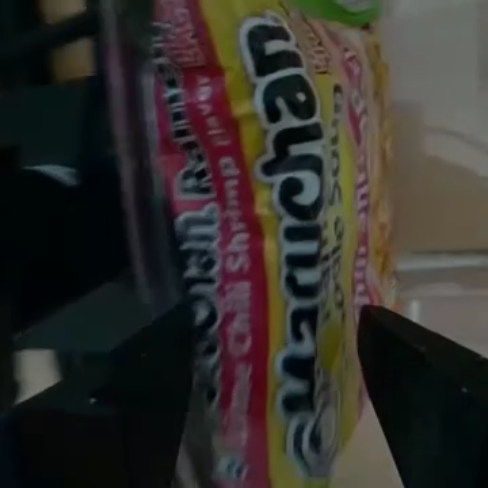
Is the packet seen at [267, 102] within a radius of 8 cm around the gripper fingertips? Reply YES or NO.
YES.

